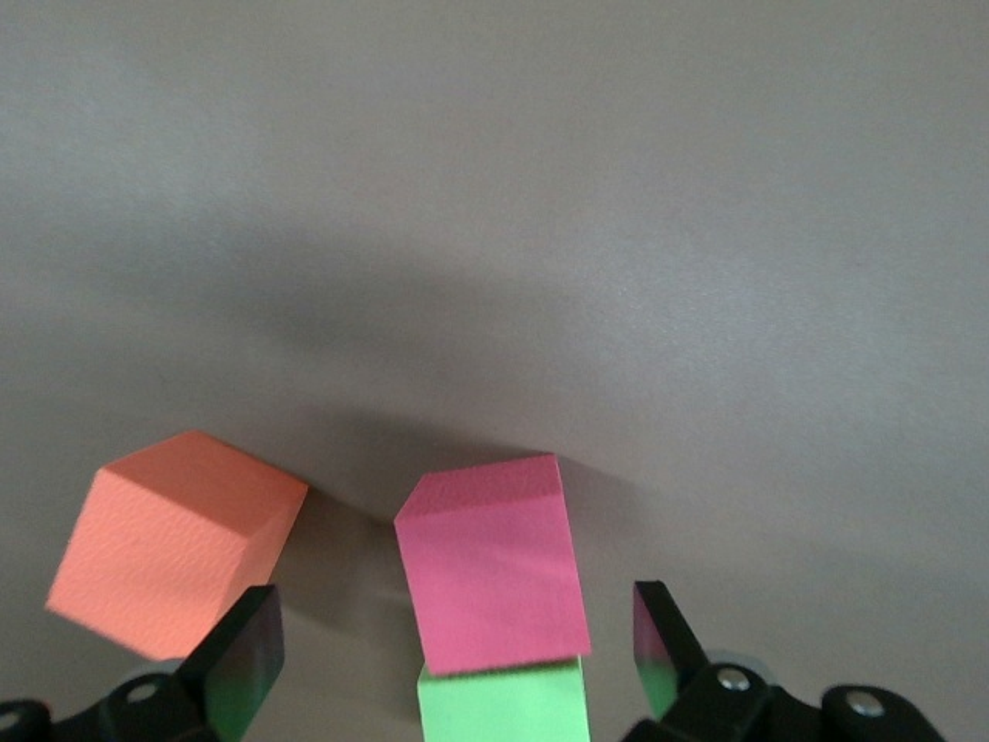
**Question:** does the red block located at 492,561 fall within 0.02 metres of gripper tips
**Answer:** no

